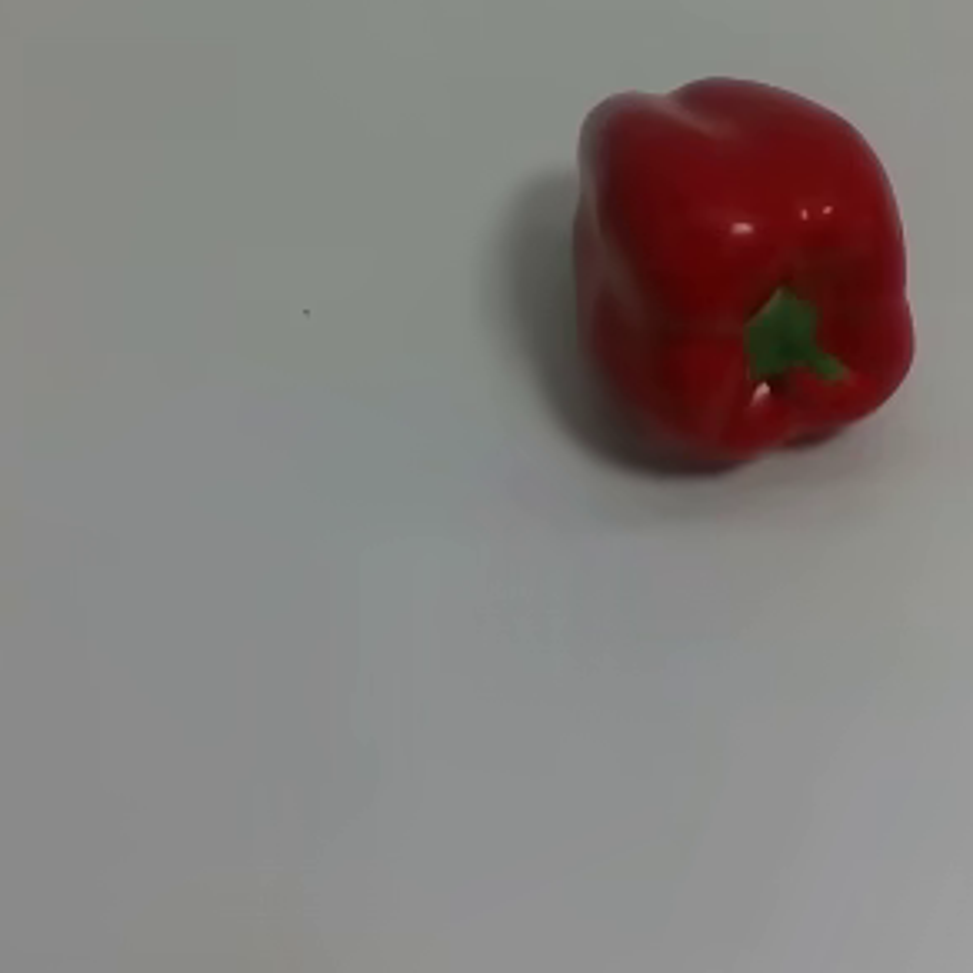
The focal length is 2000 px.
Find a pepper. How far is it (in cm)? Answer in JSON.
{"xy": [741, 258], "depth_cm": 42.3}
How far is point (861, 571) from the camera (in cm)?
43.8
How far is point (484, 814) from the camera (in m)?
0.398
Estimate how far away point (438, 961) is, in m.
0.379
